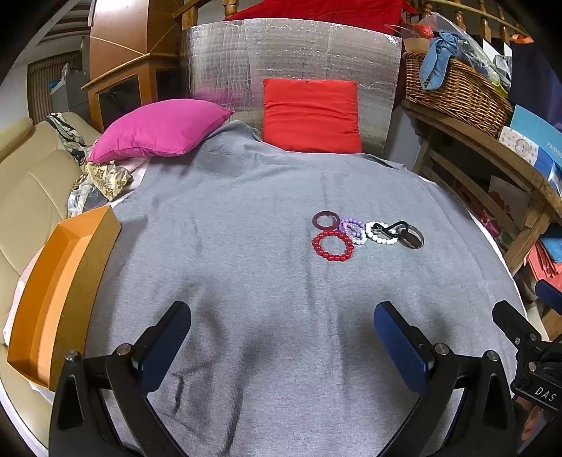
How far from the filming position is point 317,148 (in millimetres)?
735

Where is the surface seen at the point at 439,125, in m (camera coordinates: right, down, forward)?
(0.568, -0.412, 0.535)

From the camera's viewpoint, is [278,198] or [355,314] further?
[278,198]

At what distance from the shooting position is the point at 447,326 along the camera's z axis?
0.750ft

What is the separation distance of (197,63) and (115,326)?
103.4 centimetres

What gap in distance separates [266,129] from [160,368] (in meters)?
0.833

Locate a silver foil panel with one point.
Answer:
(291, 52)

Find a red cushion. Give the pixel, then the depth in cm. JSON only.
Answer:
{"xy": [311, 116], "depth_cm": 73.0}

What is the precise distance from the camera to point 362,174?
554 mm

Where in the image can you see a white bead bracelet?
[375,234]

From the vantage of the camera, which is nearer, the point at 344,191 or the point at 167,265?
the point at 167,265

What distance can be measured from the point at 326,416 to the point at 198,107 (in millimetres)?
740

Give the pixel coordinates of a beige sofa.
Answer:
(27, 175)

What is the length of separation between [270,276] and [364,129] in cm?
90.7

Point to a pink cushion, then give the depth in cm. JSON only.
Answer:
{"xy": [158, 128], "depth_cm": 41.9}

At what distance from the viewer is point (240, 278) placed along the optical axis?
0.290m

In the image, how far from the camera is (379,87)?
2.305ft

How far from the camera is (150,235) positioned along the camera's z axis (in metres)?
0.347

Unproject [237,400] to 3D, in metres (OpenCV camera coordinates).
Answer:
(-0.044, 0.163, 0.174)

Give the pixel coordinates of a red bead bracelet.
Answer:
(333,245)

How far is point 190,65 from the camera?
676 millimetres

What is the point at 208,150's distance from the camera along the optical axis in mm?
541

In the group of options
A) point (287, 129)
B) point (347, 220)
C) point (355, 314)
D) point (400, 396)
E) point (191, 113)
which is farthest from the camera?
point (287, 129)
